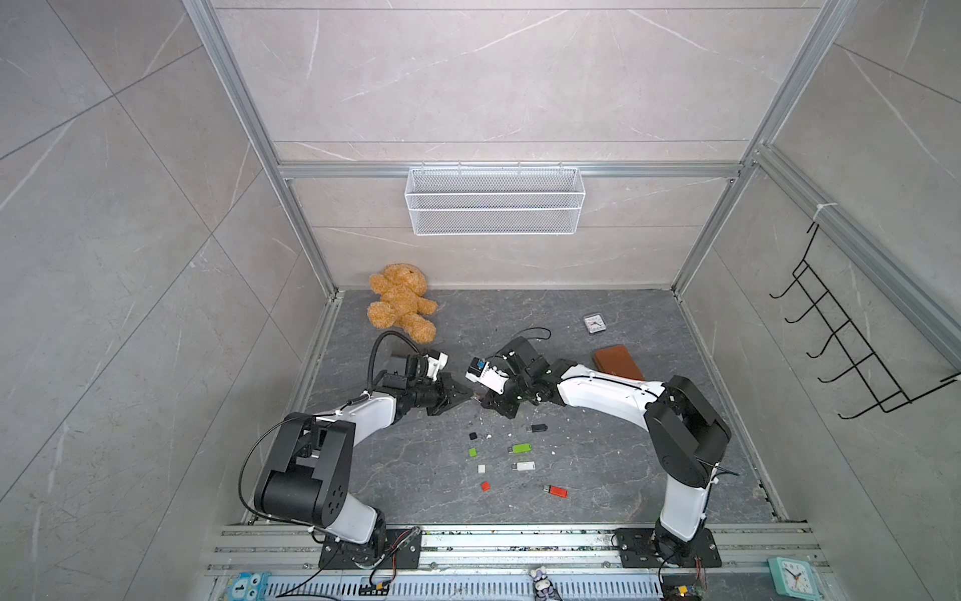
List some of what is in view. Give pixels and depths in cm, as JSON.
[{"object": "teal alarm clock", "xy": [792, 578], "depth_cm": 70.2}, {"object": "blue cartoon alarm clock", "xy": [244, 586], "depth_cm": 69.6}, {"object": "small purple toy figure", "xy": [544, 590], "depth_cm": 68.1}, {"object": "black wire hook rack", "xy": [841, 330], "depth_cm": 69.5}, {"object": "small square pink-white packet", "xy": [595, 323], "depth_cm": 111.2}, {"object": "white wire mesh basket", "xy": [435, 207], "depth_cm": 95.3}]
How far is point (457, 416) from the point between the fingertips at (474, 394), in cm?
10.1
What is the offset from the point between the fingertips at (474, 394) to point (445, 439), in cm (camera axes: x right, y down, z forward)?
-7.2, 11.8, 2.6
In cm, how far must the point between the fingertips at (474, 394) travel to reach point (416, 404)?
14.6
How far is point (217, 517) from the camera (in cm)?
75.7
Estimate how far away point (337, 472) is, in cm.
45.4
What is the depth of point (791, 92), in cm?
79.8
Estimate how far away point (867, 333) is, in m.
0.66
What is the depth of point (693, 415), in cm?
53.7
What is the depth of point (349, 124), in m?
0.86
